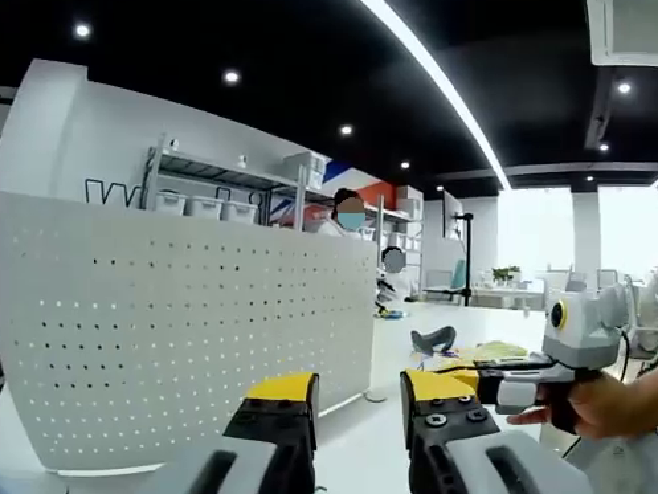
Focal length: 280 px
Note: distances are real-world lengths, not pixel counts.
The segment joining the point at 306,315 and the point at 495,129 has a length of 3980mm.
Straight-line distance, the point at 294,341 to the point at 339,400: 211mm.
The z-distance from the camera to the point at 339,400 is 548mm.
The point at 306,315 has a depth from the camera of 482mm.
